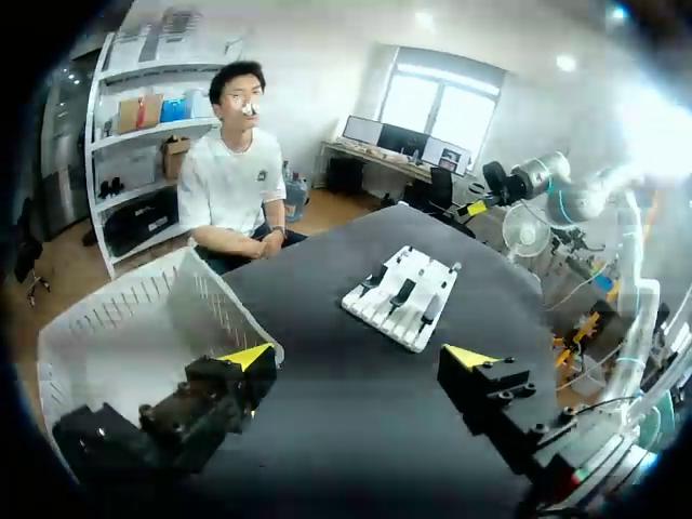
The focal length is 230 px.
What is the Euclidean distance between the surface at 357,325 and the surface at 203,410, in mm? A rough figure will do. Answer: roughly 309 mm
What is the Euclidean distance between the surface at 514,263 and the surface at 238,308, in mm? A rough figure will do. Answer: roughly 927 mm
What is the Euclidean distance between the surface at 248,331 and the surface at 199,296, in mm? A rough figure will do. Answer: roughly 141 mm
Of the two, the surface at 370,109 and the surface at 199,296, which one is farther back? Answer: the surface at 370,109
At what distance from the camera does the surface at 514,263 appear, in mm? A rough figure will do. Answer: roughly 752 mm
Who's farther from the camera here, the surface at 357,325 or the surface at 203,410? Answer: the surface at 357,325
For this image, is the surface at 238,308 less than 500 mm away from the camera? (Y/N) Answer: Y
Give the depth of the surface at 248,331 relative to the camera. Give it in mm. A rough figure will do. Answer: roughly 228 mm
